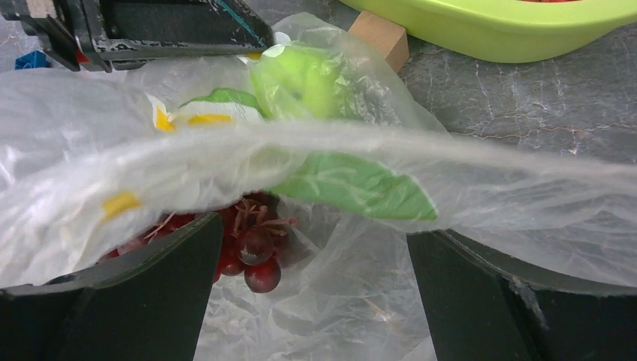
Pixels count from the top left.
**Question:** What is the remaining forward travel for the fingers to reach the bag at (x=544, y=210)? Use a full sentence.
**Answer:** Along the gripper's pointing direction, the bag at (x=544, y=210) lies ahead of the fingertips by 0.012m.

**Question:** Side of the wooden block with respect to the end effector: left or right? Use a full sentence.
**Answer:** Horizontally, the wooden block is offset from the gripper to the right.

**Question:** How far should you strafe to line up with the bag at (x=544, y=210)? Use a full sentence.
**Answer:** Measured sideways from the fingers, the position of the bag at (x=544, y=210) is 0.119m right.

**Question:** How far from the camera would you say the wooden block is? Use a full sentence.
**Answer:** The wooden block appears at a camera distance of 0.181m.

